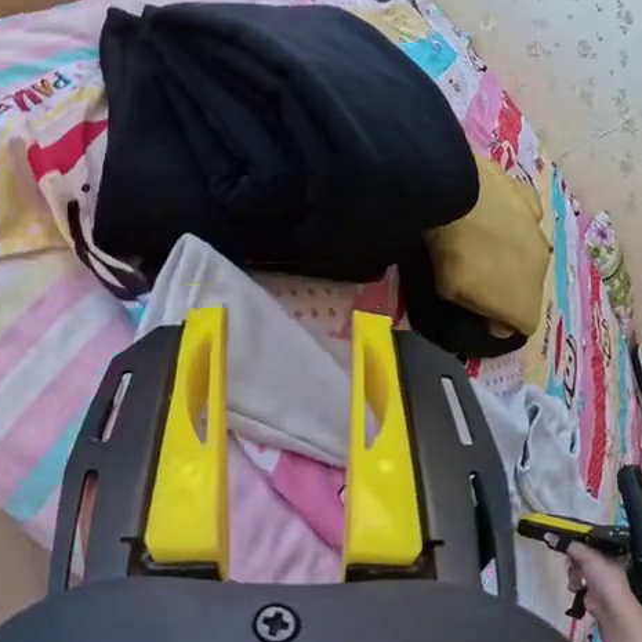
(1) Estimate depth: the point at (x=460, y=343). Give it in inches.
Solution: Its depth is about 20.1 inches.
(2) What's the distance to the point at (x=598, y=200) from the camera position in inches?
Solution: 56.4 inches.
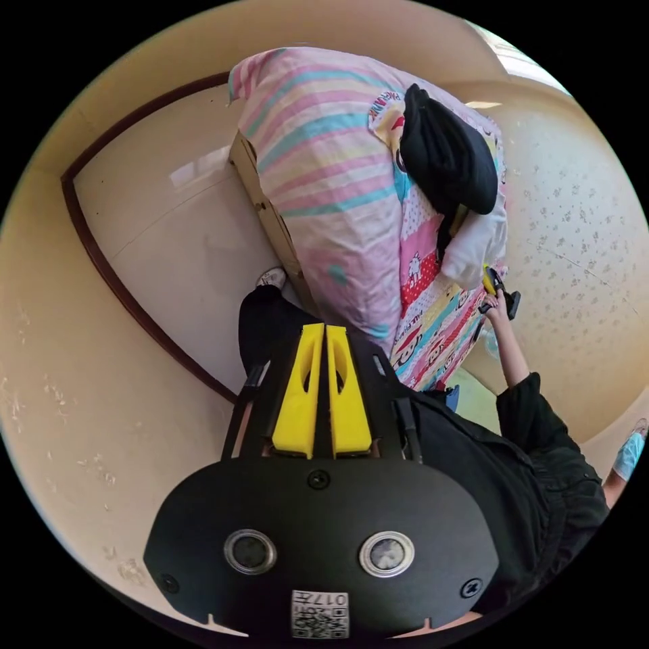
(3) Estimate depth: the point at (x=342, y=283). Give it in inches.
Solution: Its depth is about 16.4 inches.
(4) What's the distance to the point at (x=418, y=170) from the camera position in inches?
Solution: 12.5 inches.
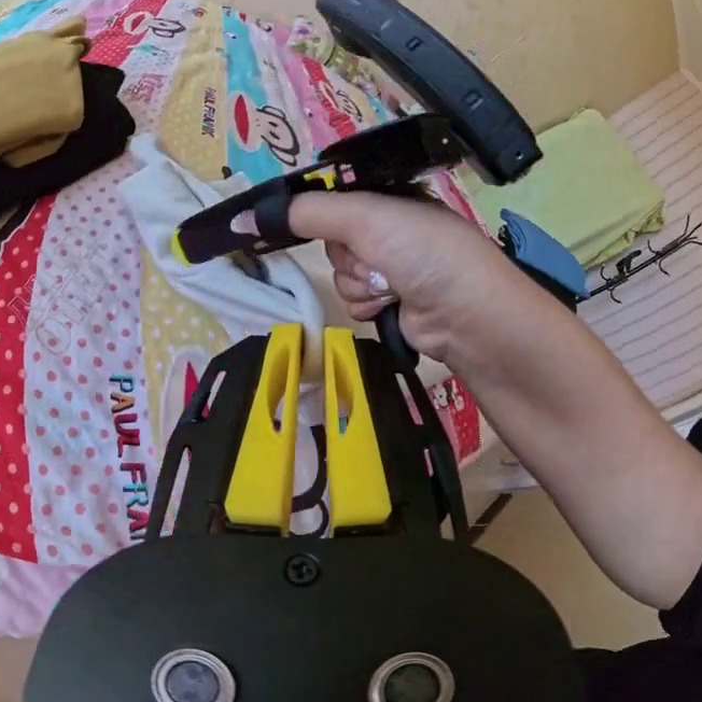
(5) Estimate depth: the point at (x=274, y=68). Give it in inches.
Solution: Its depth is about 26.8 inches.
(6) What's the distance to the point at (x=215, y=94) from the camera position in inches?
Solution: 17.3 inches.
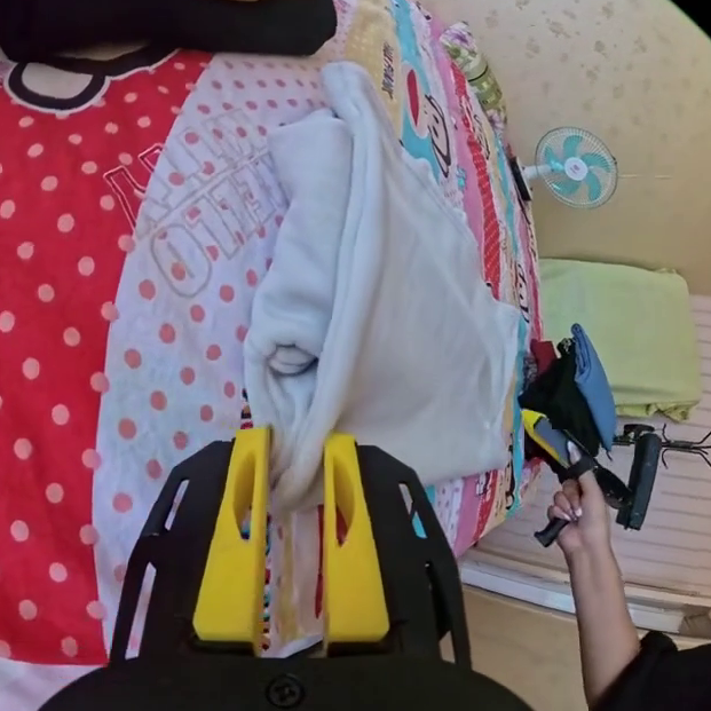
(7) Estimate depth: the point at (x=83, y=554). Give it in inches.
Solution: Its depth is about 3.2 inches.
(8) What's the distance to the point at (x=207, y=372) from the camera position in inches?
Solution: 6.1 inches.
